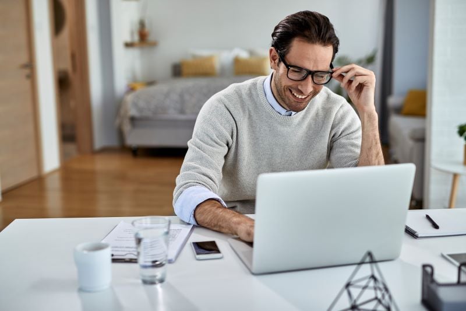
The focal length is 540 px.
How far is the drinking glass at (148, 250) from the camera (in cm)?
99.0
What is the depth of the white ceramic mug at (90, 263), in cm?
96.2
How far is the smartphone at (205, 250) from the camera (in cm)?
115.4
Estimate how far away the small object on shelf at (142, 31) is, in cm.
683.6
